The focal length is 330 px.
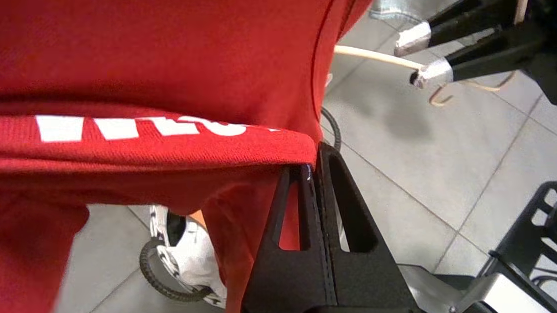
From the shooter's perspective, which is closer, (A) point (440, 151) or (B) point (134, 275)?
(B) point (134, 275)

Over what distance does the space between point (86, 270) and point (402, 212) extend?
89.7cm

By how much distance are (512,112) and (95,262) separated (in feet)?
4.817

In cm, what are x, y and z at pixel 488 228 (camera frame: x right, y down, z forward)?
(64.8, 22.2, 98.3)

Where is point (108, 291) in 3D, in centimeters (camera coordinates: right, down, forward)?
(-42.7, 34.2, 81.9)

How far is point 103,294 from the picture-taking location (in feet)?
2.675

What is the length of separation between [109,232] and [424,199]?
0.929m

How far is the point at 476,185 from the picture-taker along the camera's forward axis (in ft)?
3.455

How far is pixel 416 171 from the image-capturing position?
1.063 meters

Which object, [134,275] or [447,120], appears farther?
[447,120]

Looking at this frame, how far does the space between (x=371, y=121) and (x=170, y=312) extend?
0.858 m

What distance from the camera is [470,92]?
124.5 cm

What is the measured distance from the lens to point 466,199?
1026 millimetres

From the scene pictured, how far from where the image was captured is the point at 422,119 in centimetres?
116.5

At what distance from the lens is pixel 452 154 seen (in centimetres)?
110.3

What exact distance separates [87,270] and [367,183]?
822mm

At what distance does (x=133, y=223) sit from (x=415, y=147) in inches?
36.12

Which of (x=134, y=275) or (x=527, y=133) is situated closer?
(x=134, y=275)

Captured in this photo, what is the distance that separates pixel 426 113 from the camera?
117.9 centimetres

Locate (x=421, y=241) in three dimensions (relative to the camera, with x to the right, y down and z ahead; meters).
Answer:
(0.425, 0.251, 0.953)

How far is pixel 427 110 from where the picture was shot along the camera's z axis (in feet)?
3.906
